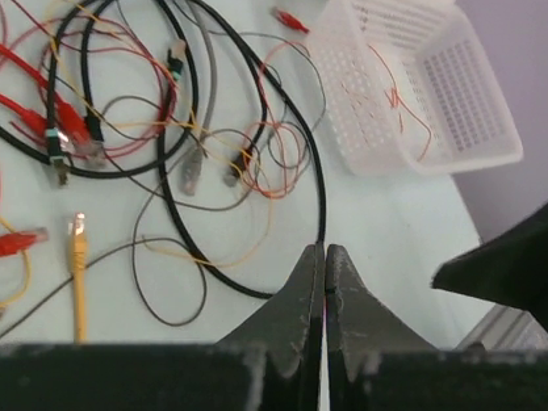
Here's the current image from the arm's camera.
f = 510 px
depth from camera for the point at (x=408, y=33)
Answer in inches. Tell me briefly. From the lens, the point at (x=408, y=33) is about 30.3 inches away.
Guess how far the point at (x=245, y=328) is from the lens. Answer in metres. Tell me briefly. From where the picture was taken, the point at (x=245, y=328) is about 0.090 metres away.
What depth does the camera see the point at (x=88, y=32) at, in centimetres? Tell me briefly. The point at (x=88, y=32) appears at a camera distance of 44.1 centimetres.
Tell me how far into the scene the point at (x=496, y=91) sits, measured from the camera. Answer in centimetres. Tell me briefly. Relative to the camera, the point at (x=496, y=91) sits at a depth of 76.0 centimetres.
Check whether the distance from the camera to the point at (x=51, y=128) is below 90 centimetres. yes
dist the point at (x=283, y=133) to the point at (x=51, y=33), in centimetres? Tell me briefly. The real-world distance between the point at (x=283, y=133) and the point at (x=51, y=33) is approximately 24.4 centimetres.
